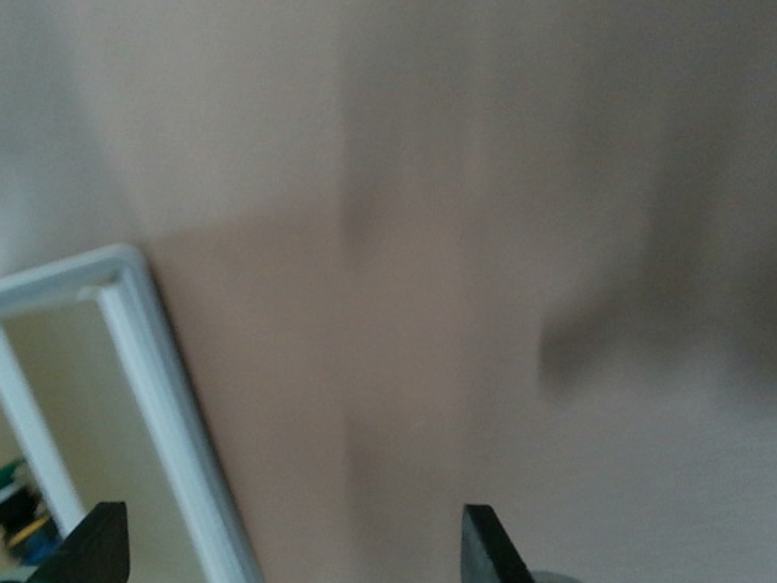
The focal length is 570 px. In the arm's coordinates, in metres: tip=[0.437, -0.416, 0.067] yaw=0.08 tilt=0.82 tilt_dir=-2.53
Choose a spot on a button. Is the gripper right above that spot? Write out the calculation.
Button: at (13, 509)
Spot straight below the gripper: (434, 421)
Gap right in the image ≈ -0.232 m
Gap up in the image ≈ -0.126 m
Image right, in the arm's axes = (cos(yaw), sin(yaw)) = (cos(0.08), sin(0.08)) = (0.997, 0.080)
Image up, in the arm's axes = (-sin(yaw), cos(yaw)) = (-0.080, 0.997)
Move = gap right × image right + gap up × image up = -0.232 × (0.997, 0.080) + (-0.126) × (-0.080, 0.997) = (-0.221, -0.144) m
New position = tip + move = (0.437, -0.416) + (-0.221, -0.144) = (0.216, -0.560) m
Length of the move = √((-0.221)² + (-0.144)²) = 0.264 m
Lined up (within 0.02 m)? 0.264 ≥ 0.02, so no
